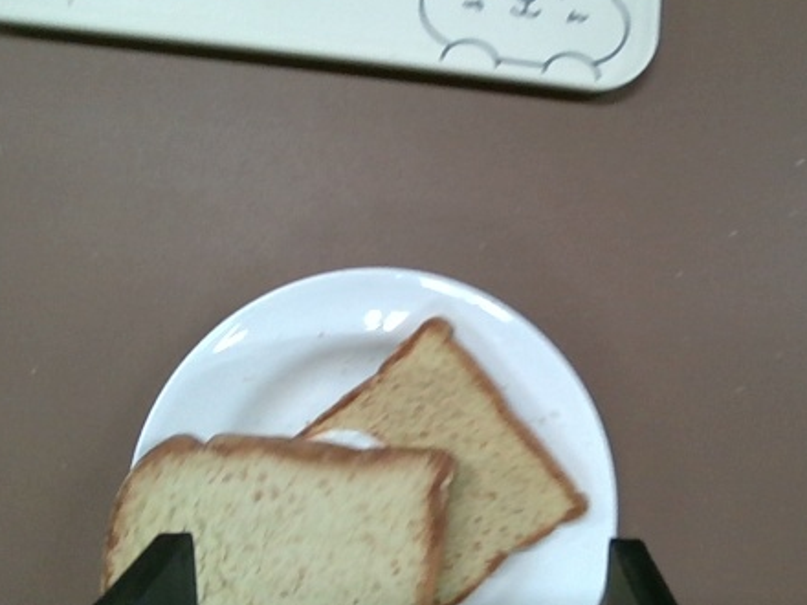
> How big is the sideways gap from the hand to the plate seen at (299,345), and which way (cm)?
6.2 cm left.
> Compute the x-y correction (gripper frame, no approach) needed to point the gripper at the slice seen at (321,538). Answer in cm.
Go 4.3 cm left and 5.6 cm down.
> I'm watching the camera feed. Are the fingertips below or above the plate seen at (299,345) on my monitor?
The fingertips appear below the plate seen at (299,345) in the photo.
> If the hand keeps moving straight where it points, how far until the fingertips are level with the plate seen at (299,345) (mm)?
Looks like 183 mm.
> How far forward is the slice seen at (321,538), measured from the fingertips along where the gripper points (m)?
Around 0.127 m to go.
